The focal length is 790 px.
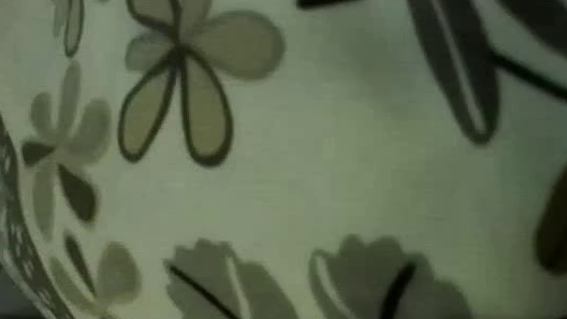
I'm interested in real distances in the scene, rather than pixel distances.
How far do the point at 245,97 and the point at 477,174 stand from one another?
5.2 centimetres

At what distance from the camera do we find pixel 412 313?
15.2 centimetres

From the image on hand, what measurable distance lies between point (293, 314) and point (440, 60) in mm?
63

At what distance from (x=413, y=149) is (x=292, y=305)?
0.146ft

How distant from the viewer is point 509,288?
0.467ft

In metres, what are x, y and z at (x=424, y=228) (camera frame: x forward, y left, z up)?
(0.150, -0.027, -0.013)

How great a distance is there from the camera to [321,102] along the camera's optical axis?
15.8 cm

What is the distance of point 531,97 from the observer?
0.455 ft

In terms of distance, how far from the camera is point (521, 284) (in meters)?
0.141

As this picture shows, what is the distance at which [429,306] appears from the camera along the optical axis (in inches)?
5.92

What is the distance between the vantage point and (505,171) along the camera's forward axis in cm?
14.2

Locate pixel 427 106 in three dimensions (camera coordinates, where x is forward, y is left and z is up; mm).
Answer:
(147, -27, 10)

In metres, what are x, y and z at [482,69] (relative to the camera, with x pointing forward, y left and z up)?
(0.141, -0.036, 0.017)

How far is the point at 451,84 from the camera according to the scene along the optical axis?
144 millimetres

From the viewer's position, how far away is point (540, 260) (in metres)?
0.140
